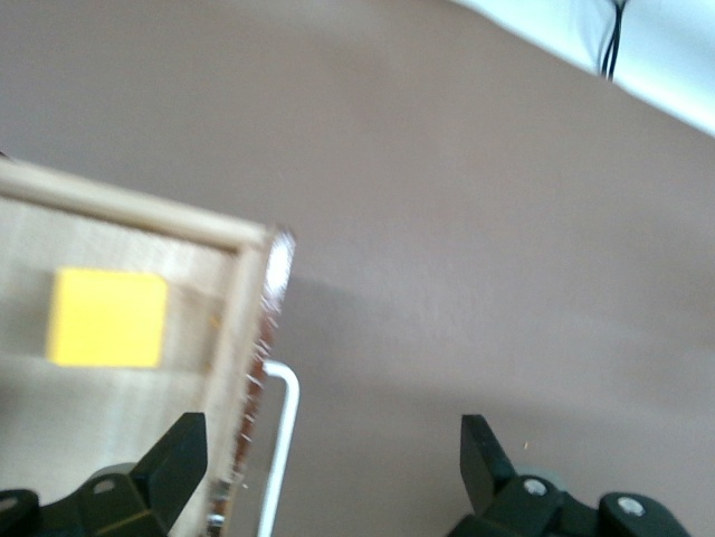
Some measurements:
Question: Estimate how far the handle at [279, 442] sits to the left or right of the gripper tips.
Answer: 6.7 cm left

